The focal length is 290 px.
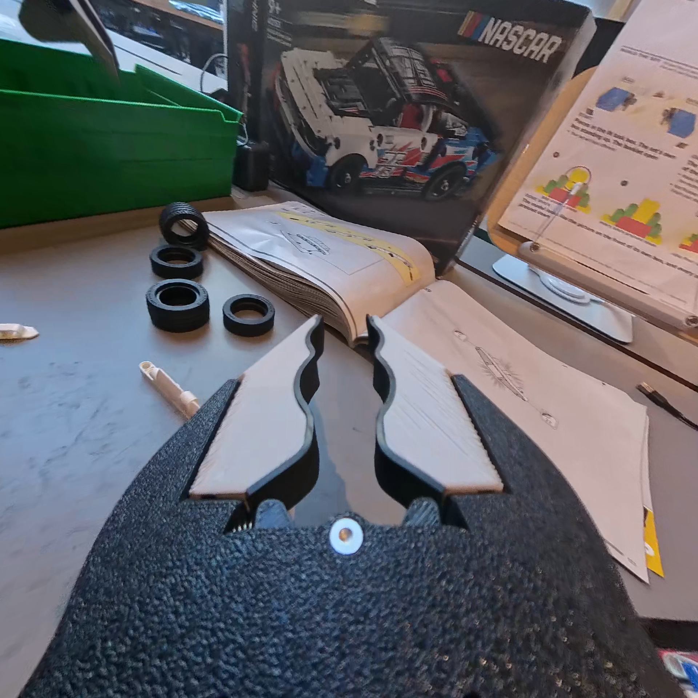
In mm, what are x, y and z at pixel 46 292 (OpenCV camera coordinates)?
(-233, -43, 225)

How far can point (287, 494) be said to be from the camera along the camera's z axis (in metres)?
0.07

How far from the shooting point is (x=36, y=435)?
0.516 ft

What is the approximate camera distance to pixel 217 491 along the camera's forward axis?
6.2 cm

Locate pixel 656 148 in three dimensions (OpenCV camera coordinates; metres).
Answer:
(0.365, -0.237, 0.347)

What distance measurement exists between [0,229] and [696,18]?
76.9cm

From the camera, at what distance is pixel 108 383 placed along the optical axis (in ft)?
0.62

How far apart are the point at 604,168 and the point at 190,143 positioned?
500 millimetres

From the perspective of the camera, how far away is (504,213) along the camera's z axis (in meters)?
0.40

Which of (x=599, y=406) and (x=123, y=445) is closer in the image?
(x=123, y=445)

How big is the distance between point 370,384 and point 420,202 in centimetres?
27.5

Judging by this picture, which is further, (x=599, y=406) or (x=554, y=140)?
(x=554, y=140)

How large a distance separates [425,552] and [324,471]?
14.4 cm

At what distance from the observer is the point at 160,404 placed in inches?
7.37

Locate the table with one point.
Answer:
(75, 396)

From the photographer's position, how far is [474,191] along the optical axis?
1.127 feet

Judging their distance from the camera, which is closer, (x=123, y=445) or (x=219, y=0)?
(x=123, y=445)

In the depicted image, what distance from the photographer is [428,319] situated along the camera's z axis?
31.0cm
